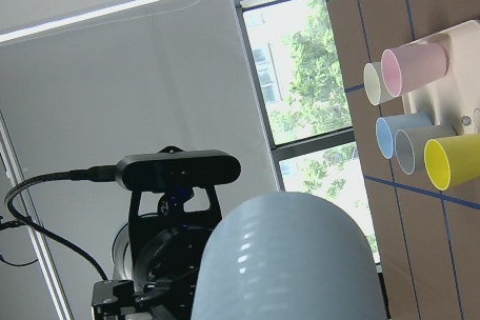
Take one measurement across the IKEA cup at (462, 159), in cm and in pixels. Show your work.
True span ≈ 6.4 cm
Opposite edges: (455, 136), (469, 179)
Span in the image = √((469 - 455)² + (179 - 136)²) = 45 px
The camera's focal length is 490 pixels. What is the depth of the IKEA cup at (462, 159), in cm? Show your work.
Depth = focal length × true span / span in the image = 490 × 6.4 / 45 = 69.7 cm
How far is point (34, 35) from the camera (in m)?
1.881
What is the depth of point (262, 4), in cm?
213.3
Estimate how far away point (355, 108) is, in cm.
129.9
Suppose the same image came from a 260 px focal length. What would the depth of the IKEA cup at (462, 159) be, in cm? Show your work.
Depth = focal length × true span / span in the image = 260 × 6.4 / 45 = 37.0 cm
